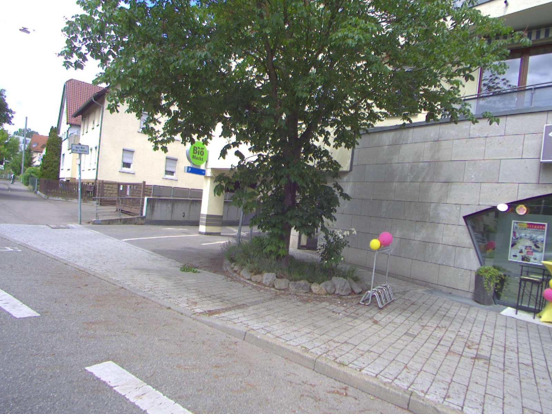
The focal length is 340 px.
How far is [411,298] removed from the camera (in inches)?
289

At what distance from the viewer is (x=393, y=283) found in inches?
342

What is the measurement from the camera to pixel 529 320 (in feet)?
21.7

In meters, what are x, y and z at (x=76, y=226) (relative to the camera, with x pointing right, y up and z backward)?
(-7.21, -0.68, -12.33)

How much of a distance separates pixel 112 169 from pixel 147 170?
2.52 meters

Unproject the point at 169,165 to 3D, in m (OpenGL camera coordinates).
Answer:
(-8.61, 3.25, -27.66)

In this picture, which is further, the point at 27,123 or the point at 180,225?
the point at 27,123

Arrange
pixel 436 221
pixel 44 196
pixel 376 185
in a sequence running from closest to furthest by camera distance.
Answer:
pixel 436 221 → pixel 376 185 → pixel 44 196

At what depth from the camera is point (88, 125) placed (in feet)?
95.7

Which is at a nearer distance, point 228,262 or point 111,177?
point 228,262

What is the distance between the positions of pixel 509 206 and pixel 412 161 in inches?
104

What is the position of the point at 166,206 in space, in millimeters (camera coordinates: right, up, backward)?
(-5609, 38, -17470)

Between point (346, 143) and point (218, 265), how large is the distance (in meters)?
4.47

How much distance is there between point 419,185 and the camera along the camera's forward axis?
9.22m

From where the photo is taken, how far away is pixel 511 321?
20.9 ft

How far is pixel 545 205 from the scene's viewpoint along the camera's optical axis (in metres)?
7.29

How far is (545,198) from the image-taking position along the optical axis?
285 inches

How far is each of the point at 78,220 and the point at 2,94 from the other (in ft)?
38.5

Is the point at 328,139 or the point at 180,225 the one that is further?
the point at 180,225

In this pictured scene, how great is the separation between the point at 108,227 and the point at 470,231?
1237 centimetres

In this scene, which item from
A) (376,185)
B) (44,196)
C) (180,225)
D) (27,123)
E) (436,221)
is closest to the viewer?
(436,221)

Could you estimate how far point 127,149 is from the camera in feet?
83.7

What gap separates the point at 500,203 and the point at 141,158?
24.3 metres
